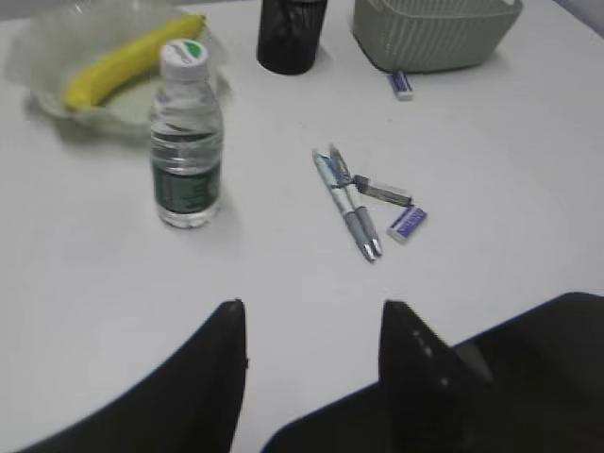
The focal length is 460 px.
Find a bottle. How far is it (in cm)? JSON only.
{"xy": [187, 132], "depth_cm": 33.3}
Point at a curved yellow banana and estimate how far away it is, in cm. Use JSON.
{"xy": [137, 57], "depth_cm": 49.4}
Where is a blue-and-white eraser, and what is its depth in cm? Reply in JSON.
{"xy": [413, 216], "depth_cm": 46.4}
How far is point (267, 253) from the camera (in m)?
0.421
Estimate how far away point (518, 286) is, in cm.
44.5
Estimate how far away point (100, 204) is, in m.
0.423
